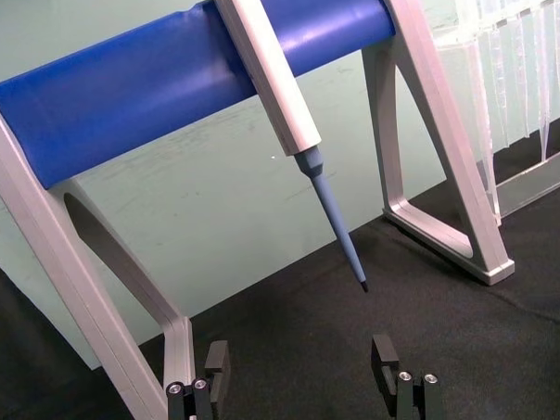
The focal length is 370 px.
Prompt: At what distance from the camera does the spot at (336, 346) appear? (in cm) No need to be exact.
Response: approx. 30 centimetres

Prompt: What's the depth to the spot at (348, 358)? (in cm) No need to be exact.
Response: approx. 29 centimetres

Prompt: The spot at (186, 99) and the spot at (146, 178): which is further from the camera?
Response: the spot at (146, 178)

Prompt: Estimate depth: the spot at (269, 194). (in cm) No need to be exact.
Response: approx. 73 centimetres

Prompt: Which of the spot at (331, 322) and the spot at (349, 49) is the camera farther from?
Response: the spot at (331, 322)

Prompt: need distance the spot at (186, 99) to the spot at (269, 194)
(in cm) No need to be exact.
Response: approx. 49 centimetres

